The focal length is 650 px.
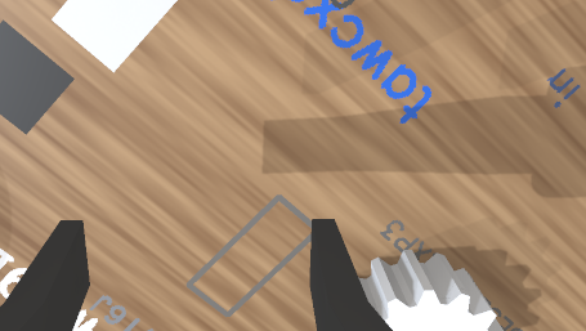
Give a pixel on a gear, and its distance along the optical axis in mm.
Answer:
[439, 322], 187 mm

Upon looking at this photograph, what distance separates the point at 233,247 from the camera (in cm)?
19.7

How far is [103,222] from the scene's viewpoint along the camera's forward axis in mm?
190

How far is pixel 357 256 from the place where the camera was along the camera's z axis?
0.203 metres

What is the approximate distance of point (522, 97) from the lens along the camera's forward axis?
18.8cm

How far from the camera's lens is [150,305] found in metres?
0.202

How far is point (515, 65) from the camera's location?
0.184 metres

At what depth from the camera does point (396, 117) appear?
0.613 feet

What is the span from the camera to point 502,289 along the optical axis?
0.694 feet
